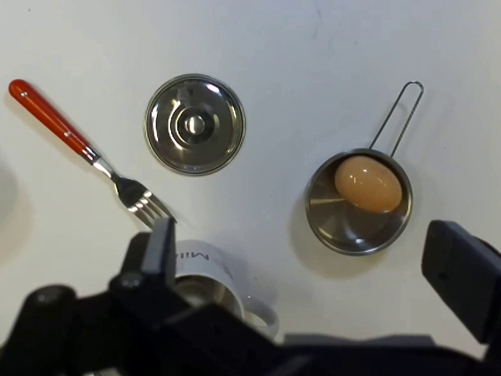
Would the brown egg near (369, 185) go between two walls 20 mm apart? Answer yes or no.
No
Estimate the distance between the camera and the red-handled fork near (46, 116).
Roughly 407 mm
How long is the brown egg near (369, 185), measured along its longest visible side?
Roughly 62 mm
How far would I have to move to get from the steel lid near (194, 124) to the small pan near (355, 235) in a straight line?
Roughly 180 mm
what's the real distance the brown egg near (369, 185) to the mug near (200, 261)
Roughly 162 mm
